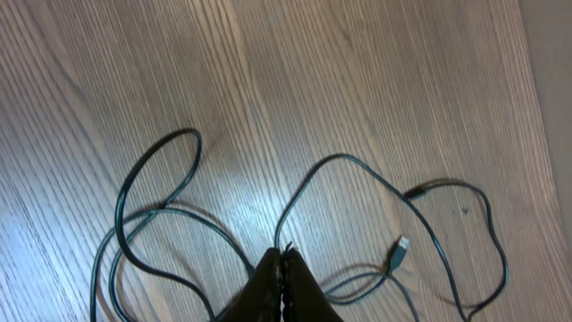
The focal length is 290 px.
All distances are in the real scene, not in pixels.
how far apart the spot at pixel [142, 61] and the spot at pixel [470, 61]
39.5cm
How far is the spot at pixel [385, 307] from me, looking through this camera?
36.5cm
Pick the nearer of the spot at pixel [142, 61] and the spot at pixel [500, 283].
The spot at pixel [142, 61]
